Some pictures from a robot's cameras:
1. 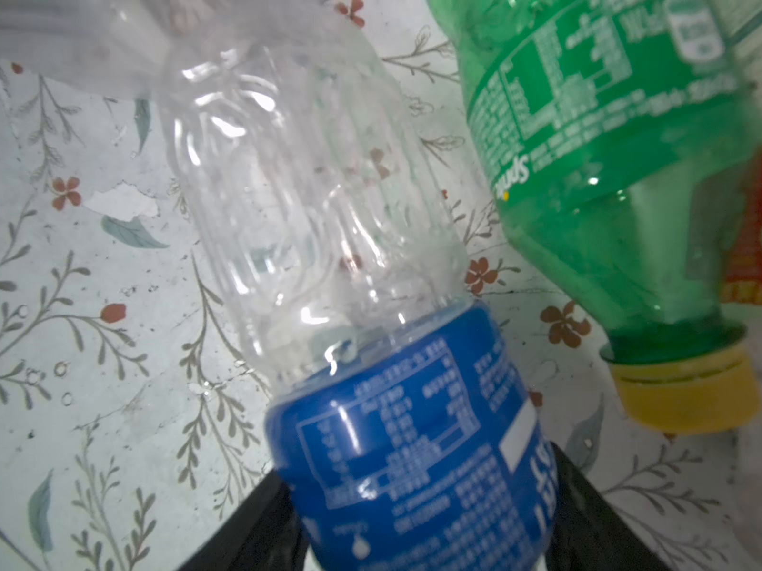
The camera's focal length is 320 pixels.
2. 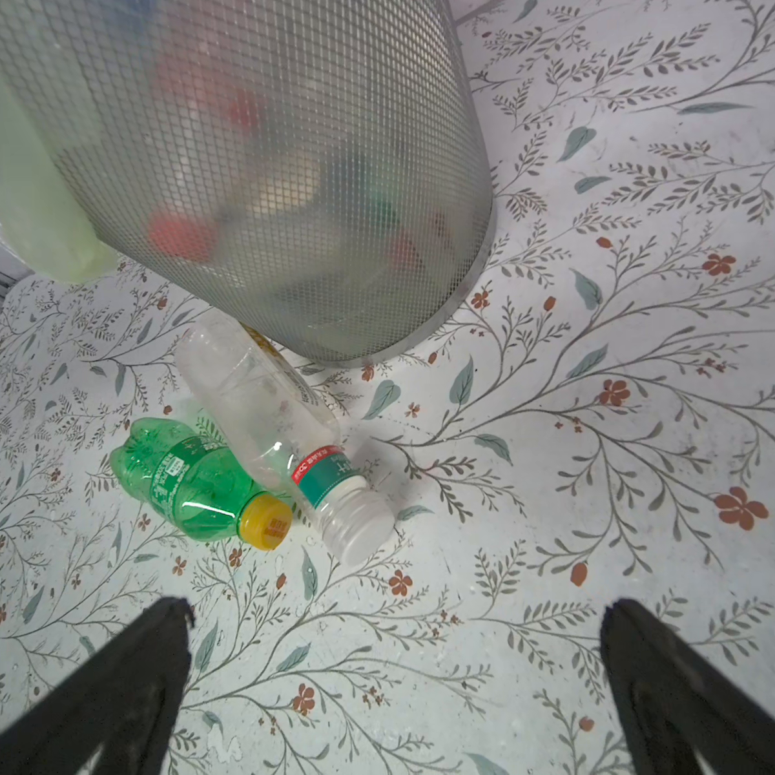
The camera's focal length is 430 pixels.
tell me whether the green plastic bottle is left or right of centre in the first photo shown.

Right

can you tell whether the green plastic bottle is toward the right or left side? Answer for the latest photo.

Left

